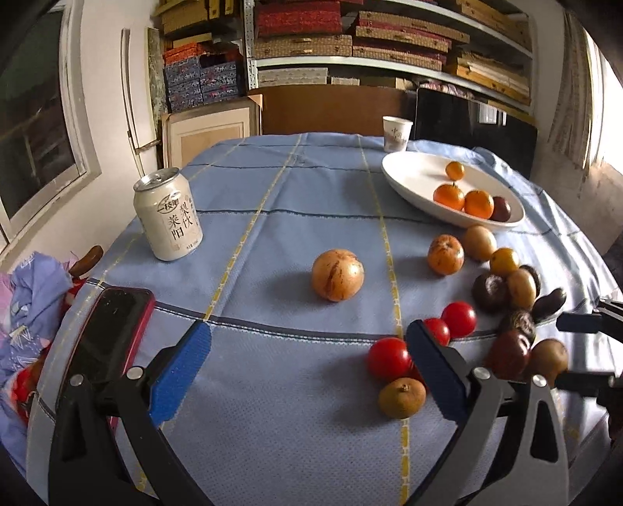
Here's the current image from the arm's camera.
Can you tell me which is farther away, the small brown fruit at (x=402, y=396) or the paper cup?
The paper cup.

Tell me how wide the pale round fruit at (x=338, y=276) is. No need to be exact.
44 mm.

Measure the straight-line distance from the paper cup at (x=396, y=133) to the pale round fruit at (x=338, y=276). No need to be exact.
454 mm.

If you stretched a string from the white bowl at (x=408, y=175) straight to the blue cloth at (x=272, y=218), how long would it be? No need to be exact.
256 mm.

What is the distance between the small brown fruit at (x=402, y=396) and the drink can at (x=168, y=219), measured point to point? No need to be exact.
245 mm.

